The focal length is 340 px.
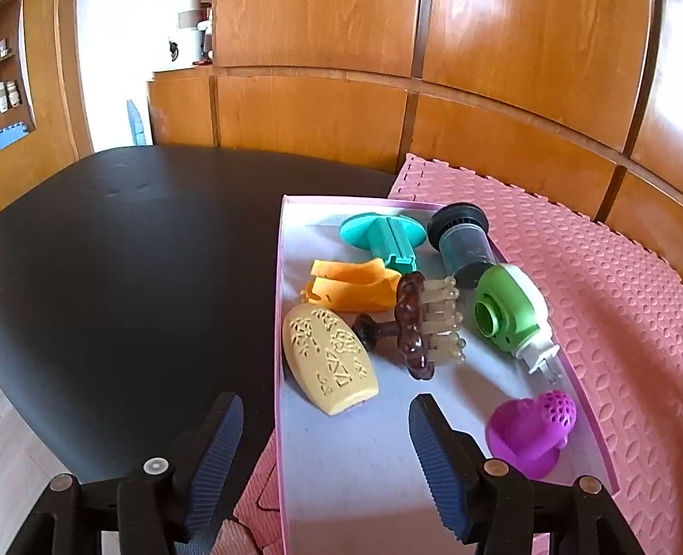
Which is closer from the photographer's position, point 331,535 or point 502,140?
point 331,535

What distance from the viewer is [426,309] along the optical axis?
0.18 m

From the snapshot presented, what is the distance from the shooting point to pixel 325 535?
0.12 meters

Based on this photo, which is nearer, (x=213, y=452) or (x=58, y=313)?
(x=213, y=452)

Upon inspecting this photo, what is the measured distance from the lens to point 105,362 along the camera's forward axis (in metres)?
0.22

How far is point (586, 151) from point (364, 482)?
579mm

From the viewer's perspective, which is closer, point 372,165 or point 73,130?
point 372,165

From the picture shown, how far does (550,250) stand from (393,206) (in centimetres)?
21.3

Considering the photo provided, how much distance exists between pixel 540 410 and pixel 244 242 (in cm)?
31.2

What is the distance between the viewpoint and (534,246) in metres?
0.36

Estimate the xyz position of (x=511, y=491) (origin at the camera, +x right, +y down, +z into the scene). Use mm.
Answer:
(41, 49, 62)

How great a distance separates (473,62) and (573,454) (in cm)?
51.6

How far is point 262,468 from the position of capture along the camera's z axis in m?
0.15

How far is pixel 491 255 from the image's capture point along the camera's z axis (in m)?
0.25

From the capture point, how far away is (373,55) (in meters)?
0.46

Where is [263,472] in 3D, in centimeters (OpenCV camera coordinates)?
(-4.0, 10.0, 15.3)

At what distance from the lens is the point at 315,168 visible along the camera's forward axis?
21.25 inches

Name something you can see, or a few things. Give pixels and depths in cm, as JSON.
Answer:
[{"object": "black table", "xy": [104, 276], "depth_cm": 30.3}, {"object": "pink tray", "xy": [279, 309], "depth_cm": 19.9}]
